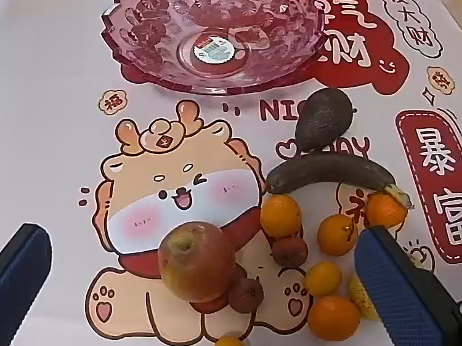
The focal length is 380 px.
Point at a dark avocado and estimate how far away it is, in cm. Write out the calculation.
Position in the image: (323, 117)
Edges: (305, 99), (335, 140)
Span in the image = sqrt((335 - 305)^2 + (140 - 99)^2) = 51 px
Real span ≈ 5.5 cm
Distance from the camera = focal length * real span / span in the image = 380 * 5.5 / 51 = 41.0 cm
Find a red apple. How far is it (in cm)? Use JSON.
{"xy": [196, 261], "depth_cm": 28.4}
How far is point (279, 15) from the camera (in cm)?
50.4
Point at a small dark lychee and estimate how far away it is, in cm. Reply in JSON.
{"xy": [246, 295], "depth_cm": 29.3}
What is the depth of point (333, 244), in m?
0.319
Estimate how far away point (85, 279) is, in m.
0.324
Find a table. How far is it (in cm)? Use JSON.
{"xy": [16, 100], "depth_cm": 45.8}
